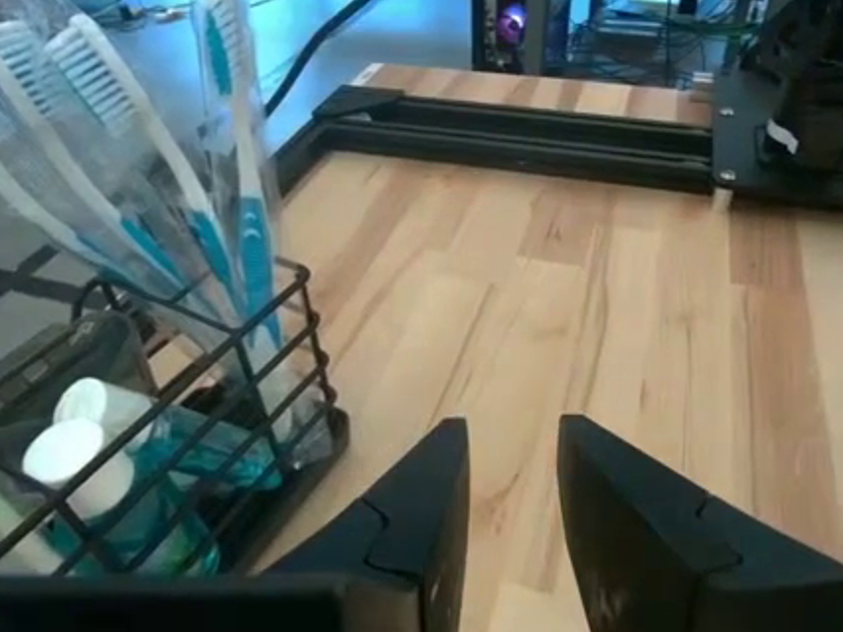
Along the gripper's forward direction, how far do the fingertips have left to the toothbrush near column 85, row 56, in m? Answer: 0.10 m more.
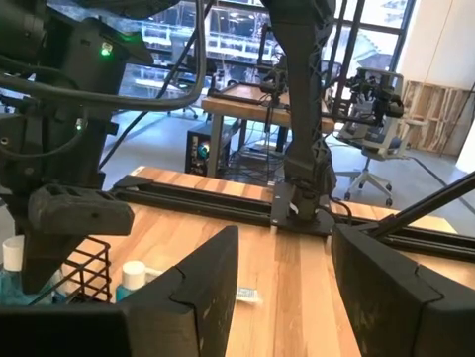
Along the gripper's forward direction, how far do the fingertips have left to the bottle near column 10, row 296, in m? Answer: 0.11 m more.
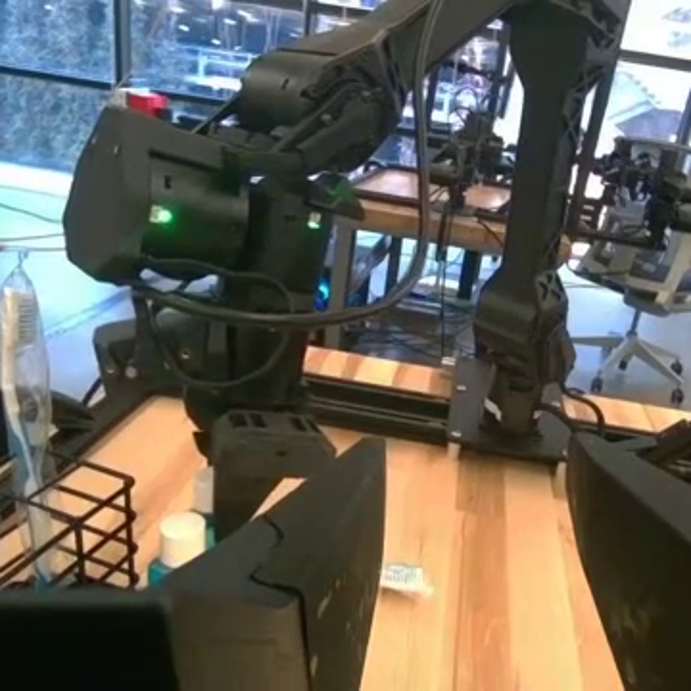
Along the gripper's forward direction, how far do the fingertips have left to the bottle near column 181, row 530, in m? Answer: 0.17 m more.
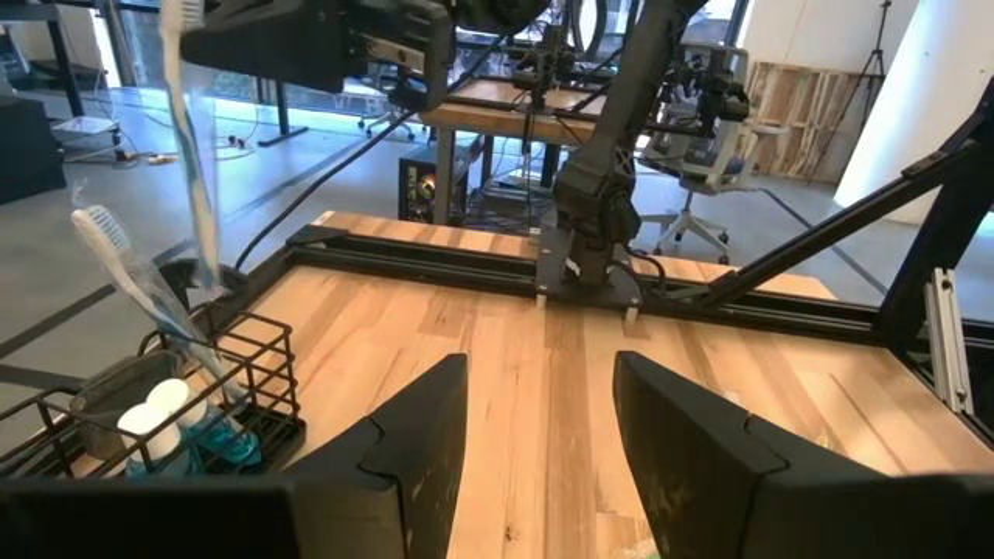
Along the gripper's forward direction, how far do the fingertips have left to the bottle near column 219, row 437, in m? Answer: 0.15 m more.
